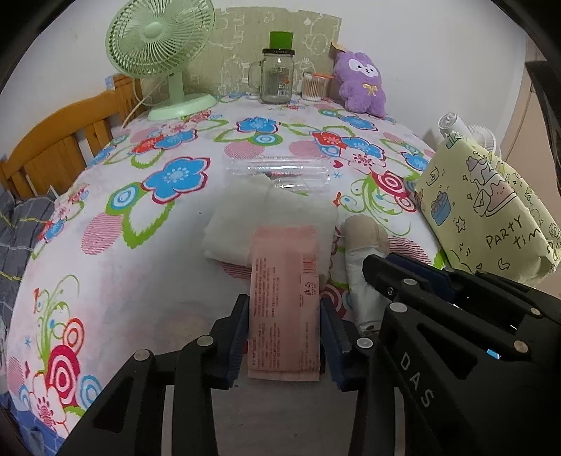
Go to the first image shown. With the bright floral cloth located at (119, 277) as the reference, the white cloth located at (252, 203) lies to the right in the picture.
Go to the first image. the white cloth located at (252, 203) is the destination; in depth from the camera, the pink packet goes farther
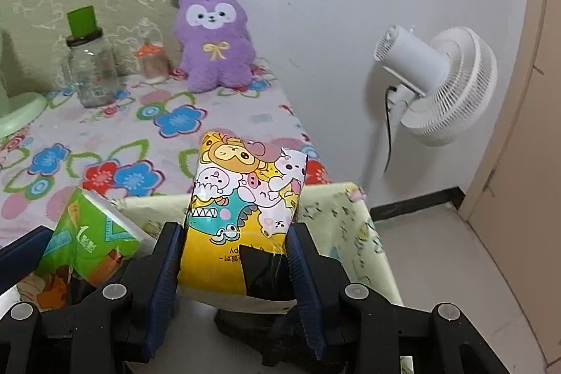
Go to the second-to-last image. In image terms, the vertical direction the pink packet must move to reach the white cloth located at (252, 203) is up.
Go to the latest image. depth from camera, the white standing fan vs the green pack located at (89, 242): farther
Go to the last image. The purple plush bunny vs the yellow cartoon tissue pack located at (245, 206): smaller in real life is the yellow cartoon tissue pack.
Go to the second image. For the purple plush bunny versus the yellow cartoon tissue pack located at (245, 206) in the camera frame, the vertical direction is up.
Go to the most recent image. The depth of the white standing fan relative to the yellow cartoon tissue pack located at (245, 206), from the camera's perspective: farther.
